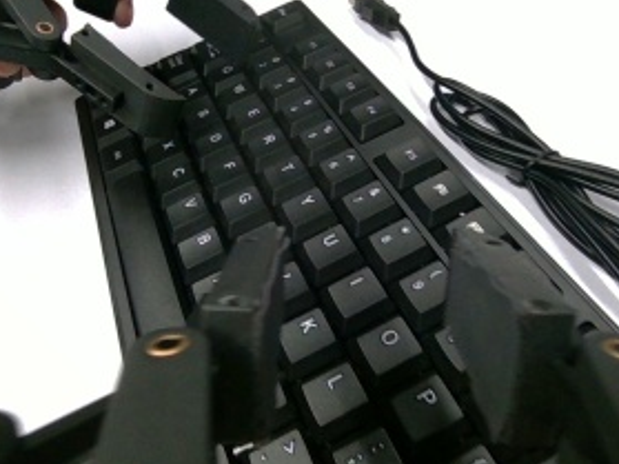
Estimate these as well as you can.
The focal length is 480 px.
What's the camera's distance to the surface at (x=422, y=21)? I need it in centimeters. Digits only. 25.6
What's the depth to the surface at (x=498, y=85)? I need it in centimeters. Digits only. 21.6
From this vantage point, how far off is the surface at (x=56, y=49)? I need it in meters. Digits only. 0.164
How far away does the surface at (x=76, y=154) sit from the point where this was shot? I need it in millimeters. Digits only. 241
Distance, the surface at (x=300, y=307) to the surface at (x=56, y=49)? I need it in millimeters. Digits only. 120
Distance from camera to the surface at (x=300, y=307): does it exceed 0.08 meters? yes
